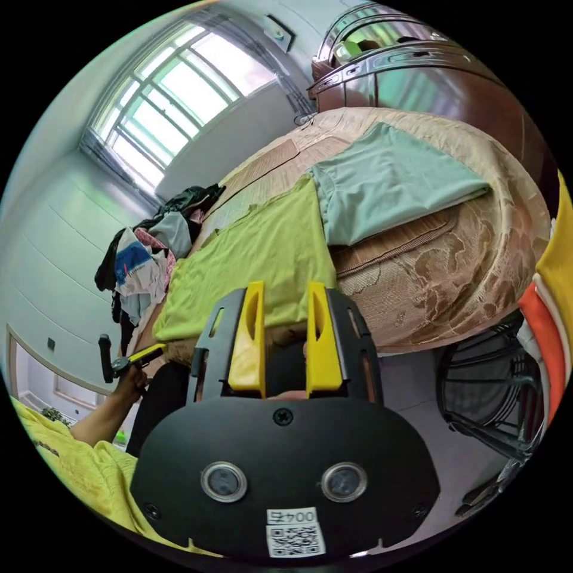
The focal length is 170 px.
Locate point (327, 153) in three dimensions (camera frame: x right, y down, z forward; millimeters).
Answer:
(150, -530, 502)

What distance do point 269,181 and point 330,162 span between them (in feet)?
1.121

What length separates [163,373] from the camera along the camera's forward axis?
1.257 feet

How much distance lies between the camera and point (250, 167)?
3.433 feet

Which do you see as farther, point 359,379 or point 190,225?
point 190,225

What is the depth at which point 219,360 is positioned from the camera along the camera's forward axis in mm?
67

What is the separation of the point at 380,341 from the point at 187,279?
1.976ft

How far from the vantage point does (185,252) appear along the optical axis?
777 millimetres

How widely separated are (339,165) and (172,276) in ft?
2.312

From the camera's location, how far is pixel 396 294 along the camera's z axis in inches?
7.68

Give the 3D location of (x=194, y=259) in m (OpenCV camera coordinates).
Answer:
(-0.363, -0.121, 0.582)

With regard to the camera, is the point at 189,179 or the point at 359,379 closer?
the point at 359,379

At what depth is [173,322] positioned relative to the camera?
0.431 meters

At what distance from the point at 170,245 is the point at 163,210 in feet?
1.352

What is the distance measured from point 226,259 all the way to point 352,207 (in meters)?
0.356

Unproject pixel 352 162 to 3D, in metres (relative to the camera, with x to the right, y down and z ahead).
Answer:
(0.172, -0.345, 0.350)

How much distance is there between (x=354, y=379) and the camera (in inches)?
2.38

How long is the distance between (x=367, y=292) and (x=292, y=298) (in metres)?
0.114

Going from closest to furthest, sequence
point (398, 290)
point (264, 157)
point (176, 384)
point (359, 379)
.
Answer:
point (359, 379) → point (398, 290) → point (176, 384) → point (264, 157)

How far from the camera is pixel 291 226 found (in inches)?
13.65

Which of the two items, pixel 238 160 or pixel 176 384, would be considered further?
pixel 238 160

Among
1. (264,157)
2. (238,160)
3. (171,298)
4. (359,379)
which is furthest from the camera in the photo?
(238,160)

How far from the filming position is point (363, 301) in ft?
0.693
